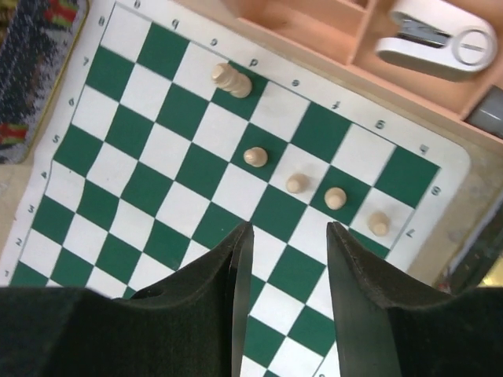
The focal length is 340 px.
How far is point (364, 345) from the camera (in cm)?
7.0
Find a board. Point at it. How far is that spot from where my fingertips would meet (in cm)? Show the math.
Where the fingertips would meet: at (289, 229), depth ~ 15.0 cm
Board: at (144, 186), depth ~ 29.6 cm
Forward = object depth - fingertip depth = 29.6 - 15.0 = 14.6 cm
Right of the fingertips ~ -12.8 cm
Down from the fingertips ~ -2.2 cm
Total distance = sqrt(forward**2 + right**2 + down**2) = sqrt(14.6**2 + (-12.8)**2 + (-2.2)**2) = 19.5 cm
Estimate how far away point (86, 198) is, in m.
0.307
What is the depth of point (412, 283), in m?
0.081
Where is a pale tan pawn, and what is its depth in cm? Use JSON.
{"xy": [232, 82], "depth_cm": 23.4}
